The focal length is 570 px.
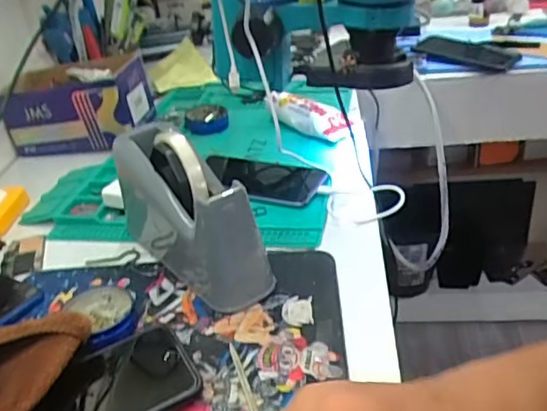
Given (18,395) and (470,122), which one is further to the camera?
(470,122)

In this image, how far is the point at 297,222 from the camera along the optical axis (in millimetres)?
580

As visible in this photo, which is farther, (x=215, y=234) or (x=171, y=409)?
(x=215, y=234)

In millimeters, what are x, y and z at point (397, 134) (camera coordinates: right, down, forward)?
(203, -116, 930)

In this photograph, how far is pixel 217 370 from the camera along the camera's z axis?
1.392 feet

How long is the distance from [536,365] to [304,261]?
0.960ft

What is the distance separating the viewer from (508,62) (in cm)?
89.3

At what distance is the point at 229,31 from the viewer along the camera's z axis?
0.595m

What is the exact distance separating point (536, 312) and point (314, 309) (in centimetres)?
114.1

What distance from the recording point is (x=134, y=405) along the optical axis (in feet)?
1.705

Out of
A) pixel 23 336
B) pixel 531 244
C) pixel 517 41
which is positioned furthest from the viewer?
pixel 531 244

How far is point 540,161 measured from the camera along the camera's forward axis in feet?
4.151

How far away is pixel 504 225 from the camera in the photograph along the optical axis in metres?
1.510

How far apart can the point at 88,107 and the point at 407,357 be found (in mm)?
1030

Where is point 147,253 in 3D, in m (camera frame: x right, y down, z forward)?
(-0.126, 0.048, 0.568)

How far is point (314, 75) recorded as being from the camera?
2.080 ft

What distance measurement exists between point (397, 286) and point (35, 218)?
0.959 meters

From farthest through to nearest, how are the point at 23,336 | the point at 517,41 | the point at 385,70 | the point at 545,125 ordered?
the point at 517,41, the point at 545,125, the point at 385,70, the point at 23,336

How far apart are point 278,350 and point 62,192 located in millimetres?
386

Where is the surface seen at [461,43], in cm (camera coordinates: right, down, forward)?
(35.2, -30.3, 106.6)

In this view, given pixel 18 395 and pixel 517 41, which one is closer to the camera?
pixel 18 395

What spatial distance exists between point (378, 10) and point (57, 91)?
43.5 centimetres

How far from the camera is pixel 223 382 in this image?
0.413m
